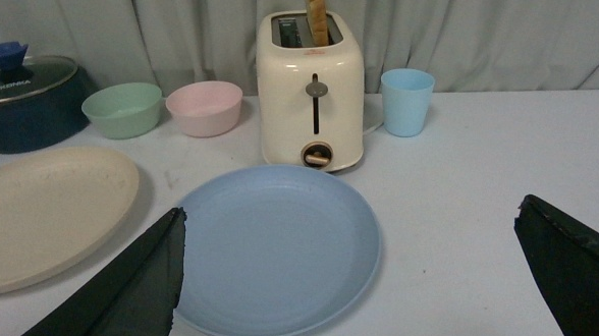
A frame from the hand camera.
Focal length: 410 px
* **L/R of the blue plate located at x=282, y=254 w.r.t. gripper:** left
* **remaining stroke from the gripper tips to the blue plate located at x=282, y=254:** 21.2 centimetres
* **Image vertical correction to aim the fingers at the blue plate located at x=282, y=254:** down
